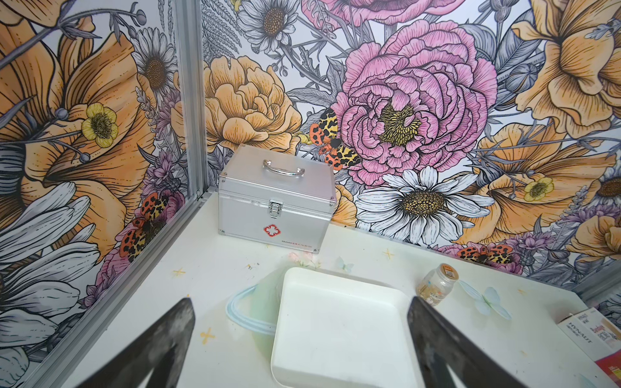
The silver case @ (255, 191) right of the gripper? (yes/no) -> no
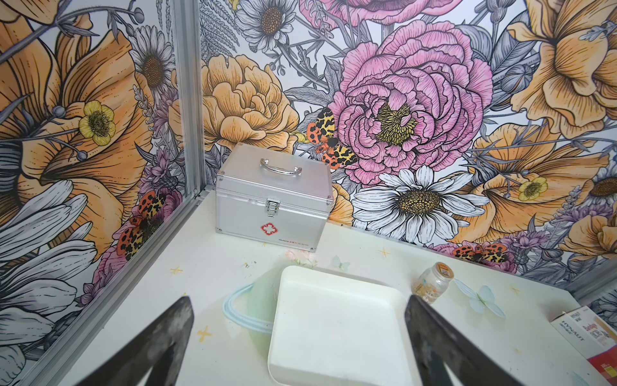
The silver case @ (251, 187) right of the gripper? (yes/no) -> no
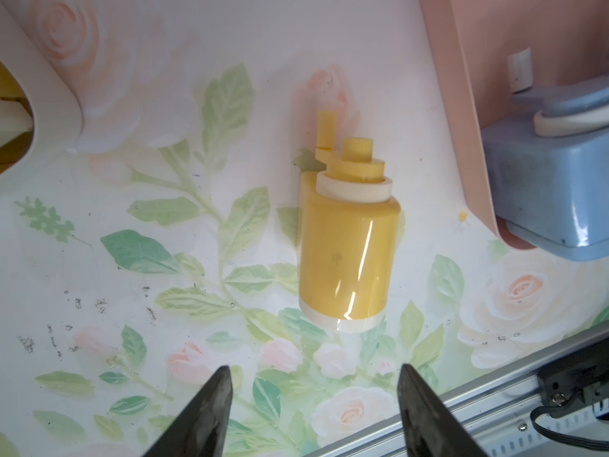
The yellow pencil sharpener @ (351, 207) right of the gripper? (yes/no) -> yes
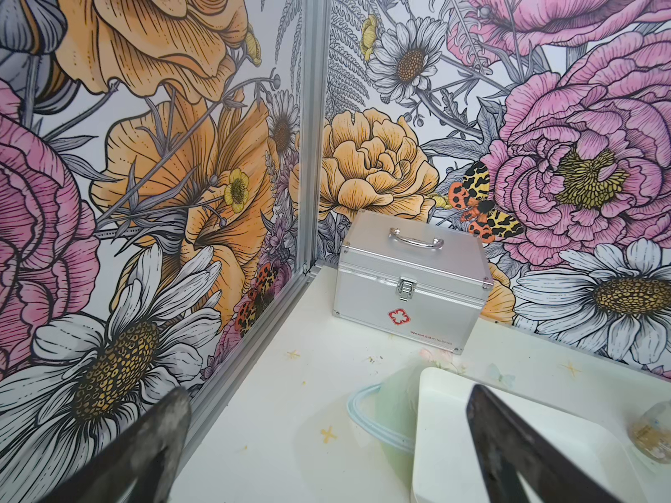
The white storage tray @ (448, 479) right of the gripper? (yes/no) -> yes
